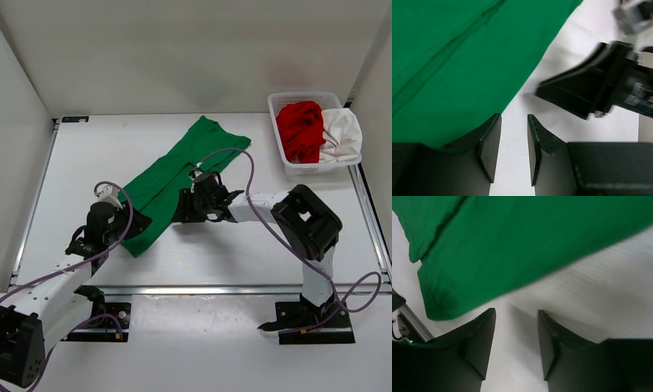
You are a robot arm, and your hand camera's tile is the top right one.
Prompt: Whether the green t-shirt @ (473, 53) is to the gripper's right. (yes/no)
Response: No.

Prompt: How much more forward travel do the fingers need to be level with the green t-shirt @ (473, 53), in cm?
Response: It's 9.3 centimetres.

